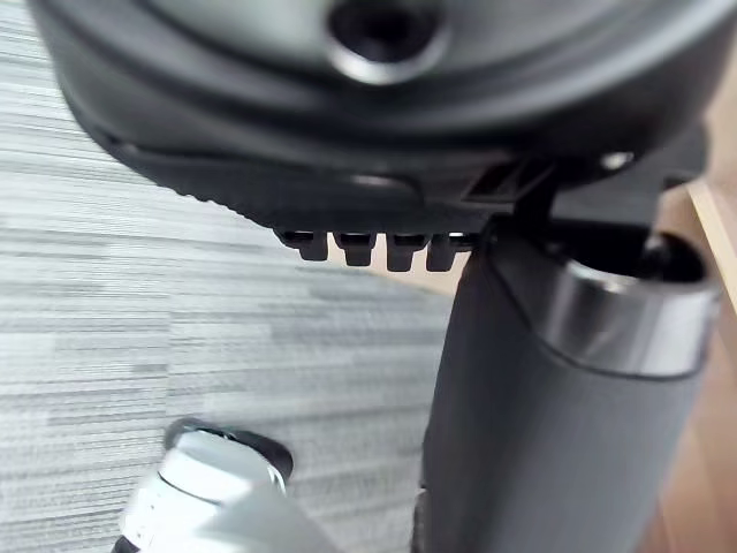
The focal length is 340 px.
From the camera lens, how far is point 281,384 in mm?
569

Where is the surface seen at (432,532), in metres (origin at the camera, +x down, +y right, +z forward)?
(0.051, 0.011, 0.073)

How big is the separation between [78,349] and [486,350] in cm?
63.6

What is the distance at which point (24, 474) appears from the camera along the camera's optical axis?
43.6cm

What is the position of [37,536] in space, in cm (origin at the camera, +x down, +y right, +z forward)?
(31.2, -44.5, 42.3)

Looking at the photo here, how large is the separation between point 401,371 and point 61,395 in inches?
20.02

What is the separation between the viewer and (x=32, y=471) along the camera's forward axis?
0.440 m

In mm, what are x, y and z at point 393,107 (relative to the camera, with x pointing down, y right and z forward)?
(-23, 1, 42)

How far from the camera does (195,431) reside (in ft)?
1.665

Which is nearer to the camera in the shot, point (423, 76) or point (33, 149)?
point (423, 76)

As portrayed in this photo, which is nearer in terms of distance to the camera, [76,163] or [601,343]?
[601,343]

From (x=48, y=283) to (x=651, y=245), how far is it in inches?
27.45

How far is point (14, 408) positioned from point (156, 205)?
0.349 metres

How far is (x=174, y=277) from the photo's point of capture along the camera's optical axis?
56.2 cm

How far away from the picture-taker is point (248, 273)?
0.601 m

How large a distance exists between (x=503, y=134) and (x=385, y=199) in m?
0.024

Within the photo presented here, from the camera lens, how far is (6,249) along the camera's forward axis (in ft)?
1.613

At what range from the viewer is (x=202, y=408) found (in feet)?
1.722

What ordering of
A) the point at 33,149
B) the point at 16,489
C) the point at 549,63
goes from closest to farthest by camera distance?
the point at 549,63, the point at 16,489, the point at 33,149

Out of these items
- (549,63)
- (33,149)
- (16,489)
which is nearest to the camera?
(549,63)

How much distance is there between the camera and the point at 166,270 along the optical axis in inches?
22.08

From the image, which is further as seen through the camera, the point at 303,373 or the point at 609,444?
the point at 303,373
